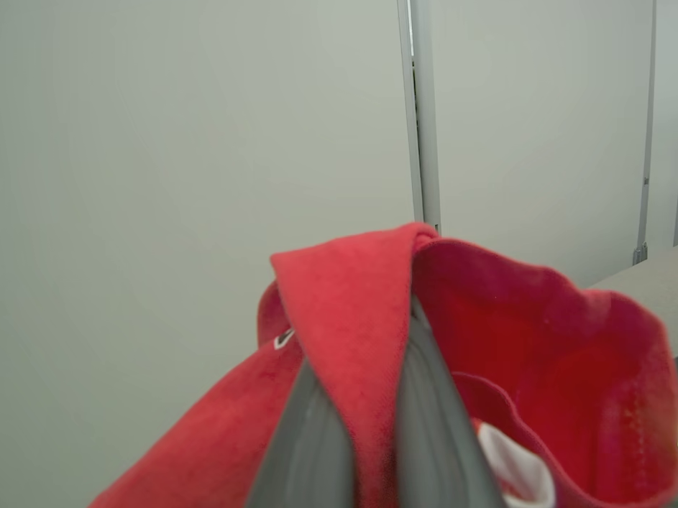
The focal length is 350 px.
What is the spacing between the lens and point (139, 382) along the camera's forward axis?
588mm

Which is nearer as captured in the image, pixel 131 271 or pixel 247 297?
pixel 131 271

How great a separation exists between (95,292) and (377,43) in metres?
0.626

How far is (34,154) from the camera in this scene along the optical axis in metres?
0.475

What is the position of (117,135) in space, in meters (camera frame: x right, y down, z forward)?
(-0.303, -0.164, 0.508)

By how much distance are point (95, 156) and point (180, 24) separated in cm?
22.0

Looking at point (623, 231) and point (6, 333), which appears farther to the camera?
point (623, 231)

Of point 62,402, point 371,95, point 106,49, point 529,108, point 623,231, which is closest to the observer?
point 106,49

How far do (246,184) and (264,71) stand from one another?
0.606 ft

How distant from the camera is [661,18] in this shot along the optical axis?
0.984 meters

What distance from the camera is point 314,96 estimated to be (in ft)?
2.020

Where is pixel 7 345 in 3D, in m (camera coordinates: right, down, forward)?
(-0.439, 0.122, 0.504)

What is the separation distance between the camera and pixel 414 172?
0.742 meters

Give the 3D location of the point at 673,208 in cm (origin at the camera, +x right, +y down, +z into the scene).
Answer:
(122.6, -16.7, 112.5)

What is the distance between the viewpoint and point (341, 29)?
0.611 metres

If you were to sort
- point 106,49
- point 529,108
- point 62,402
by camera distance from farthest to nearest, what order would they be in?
point 529,108 → point 62,402 → point 106,49

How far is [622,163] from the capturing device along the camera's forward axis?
1.113m

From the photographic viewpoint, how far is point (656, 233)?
120.2 cm

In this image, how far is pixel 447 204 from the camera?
800 mm

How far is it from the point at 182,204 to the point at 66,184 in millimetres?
142

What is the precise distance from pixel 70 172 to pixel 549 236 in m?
1.122

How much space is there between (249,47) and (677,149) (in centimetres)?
142.9
